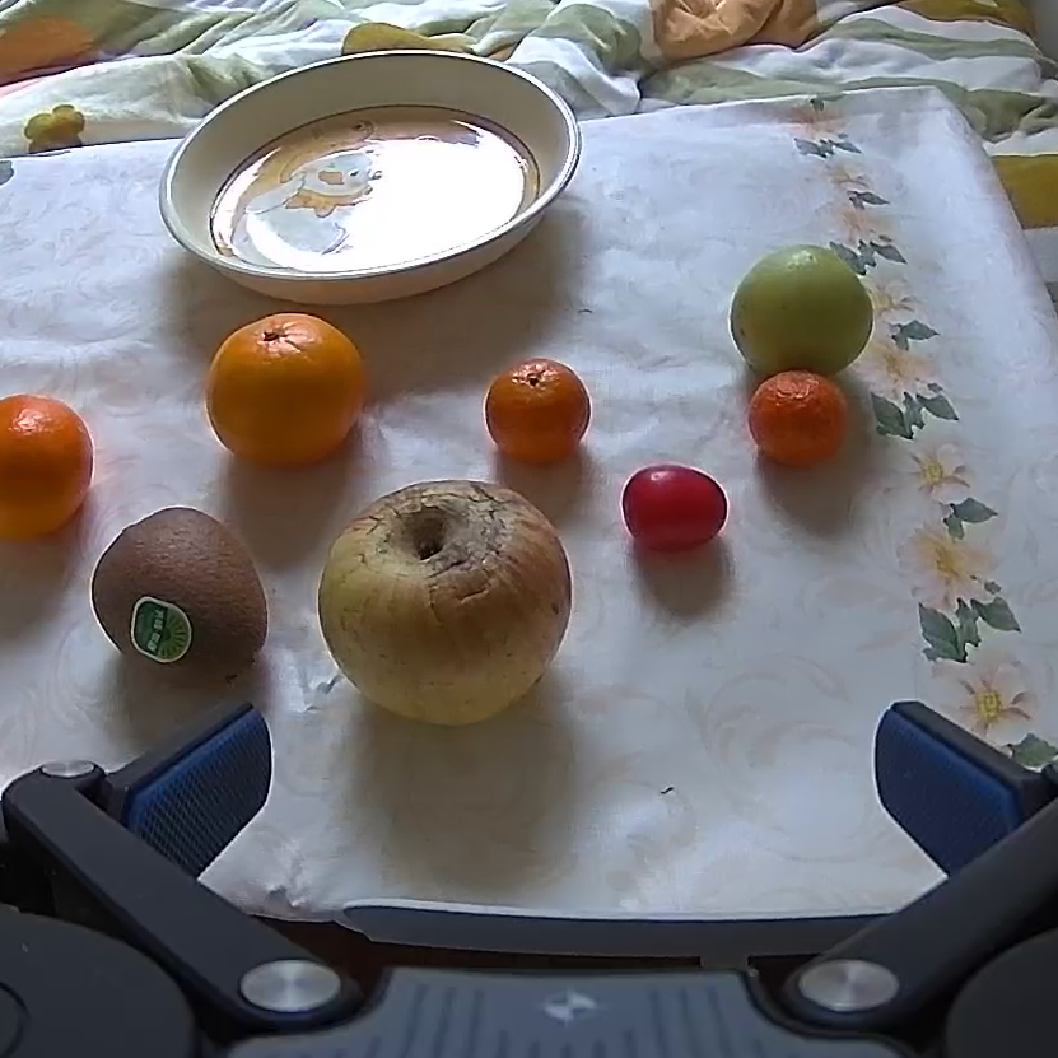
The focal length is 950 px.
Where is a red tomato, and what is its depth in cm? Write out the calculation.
Pixel: (675, 507)
Edge pixels: (621, 509), (728, 509)
Size in pixels = 728 − 621 = 107 px
Actual size ≈ 3.6 cm
Depth = focal length × actual size / size in pixels = 950 × 3.6 / 107 = 32.0 cm
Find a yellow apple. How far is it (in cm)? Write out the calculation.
Pixel: (442, 602)
Edge pixels: (317, 603), (571, 603)
Size in pixels = 571 − 317 = 254 px
Actual size ≈ 7.0 cm
Depth = focal length × actual size / size in pixels = 950 × 7.0 / 254 = 26.2 cm
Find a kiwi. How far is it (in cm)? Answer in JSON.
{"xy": [178, 596], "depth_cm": 26.6}
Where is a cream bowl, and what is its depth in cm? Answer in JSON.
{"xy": [372, 176], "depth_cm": 44.9}
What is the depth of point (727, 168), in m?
0.462
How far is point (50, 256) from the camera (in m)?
0.426
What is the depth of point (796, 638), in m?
0.301
